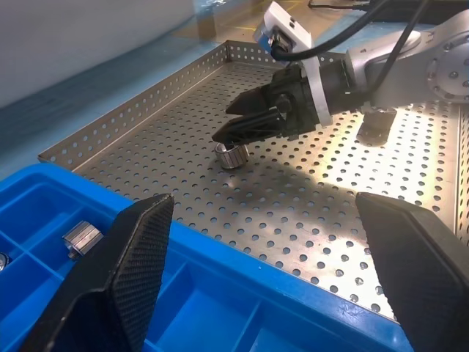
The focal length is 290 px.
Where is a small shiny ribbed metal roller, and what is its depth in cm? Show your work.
Location: (231, 157)
Endpoints: (216, 155), (247, 158)
Apparent size = sqrt((247 - 216)^2 + (158 - 155)^2) = 31 px
Real size ≈ 3.6 cm
Distance from the camera = focal length * real size / apparent size = 290 * 3.6 / 31 = 33.7 cm
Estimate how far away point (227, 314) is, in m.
0.194
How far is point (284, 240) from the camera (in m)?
0.249
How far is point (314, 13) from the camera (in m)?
0.771
